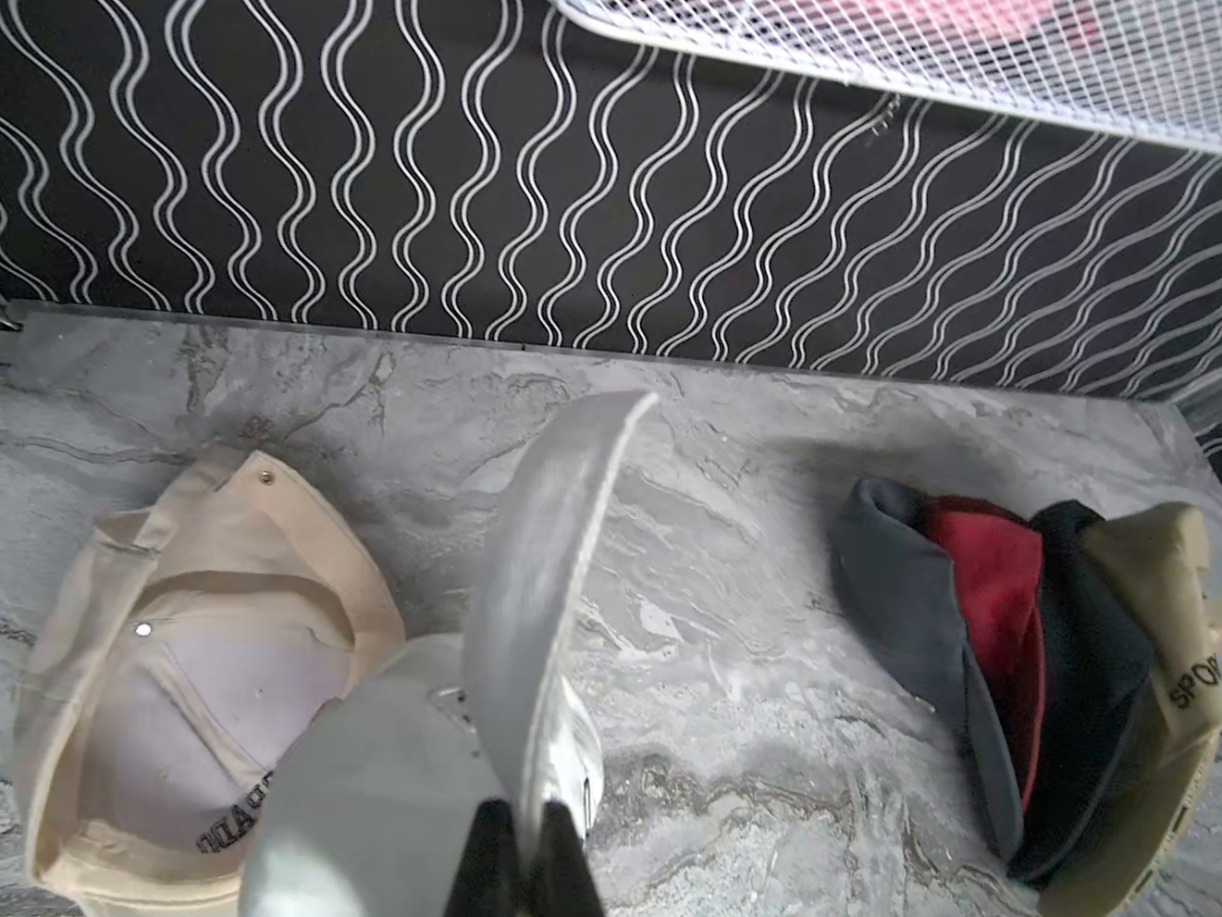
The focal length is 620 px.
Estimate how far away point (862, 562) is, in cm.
42.8
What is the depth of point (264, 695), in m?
0.377
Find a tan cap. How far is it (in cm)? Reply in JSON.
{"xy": [1144, 551], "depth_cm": 38.3}
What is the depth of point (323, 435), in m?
0.460
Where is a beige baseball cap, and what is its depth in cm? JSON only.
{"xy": [225, 616], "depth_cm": 38.6}
